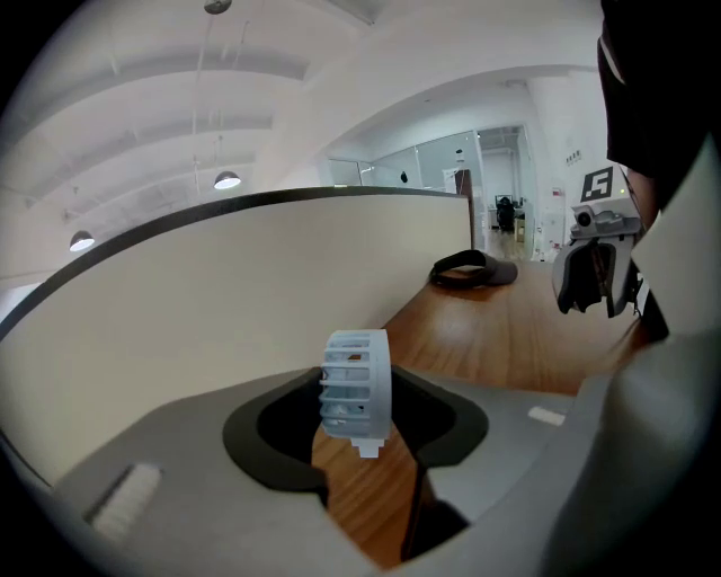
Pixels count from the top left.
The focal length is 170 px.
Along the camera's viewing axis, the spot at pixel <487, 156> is 2.9 metres out.
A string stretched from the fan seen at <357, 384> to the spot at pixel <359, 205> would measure 0.3 metres.
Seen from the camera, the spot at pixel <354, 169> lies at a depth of 3.7 metres.
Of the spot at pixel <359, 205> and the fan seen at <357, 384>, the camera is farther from the spot at pixel <359, 205>.
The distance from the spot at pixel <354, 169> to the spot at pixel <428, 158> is 1.7 metres.
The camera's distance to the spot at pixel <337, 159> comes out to 3.3 metres.
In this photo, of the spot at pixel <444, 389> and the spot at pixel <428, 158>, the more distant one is the spot at pixel <428, 158>.
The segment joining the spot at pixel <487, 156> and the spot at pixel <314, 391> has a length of 5.3 metres.
